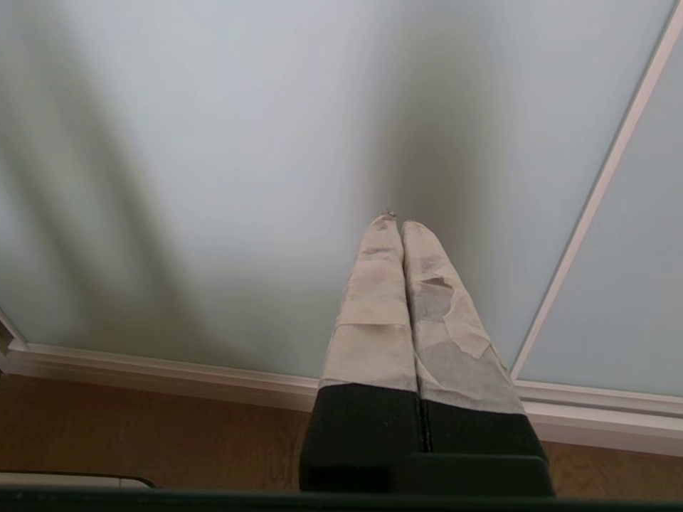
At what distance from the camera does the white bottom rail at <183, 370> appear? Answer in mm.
784
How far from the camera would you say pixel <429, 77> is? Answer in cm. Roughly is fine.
38
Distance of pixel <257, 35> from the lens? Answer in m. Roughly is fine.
0.38
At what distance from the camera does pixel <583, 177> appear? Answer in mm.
427
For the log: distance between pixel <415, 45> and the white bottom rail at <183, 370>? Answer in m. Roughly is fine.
0.64
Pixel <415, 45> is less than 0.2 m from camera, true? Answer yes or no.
No.
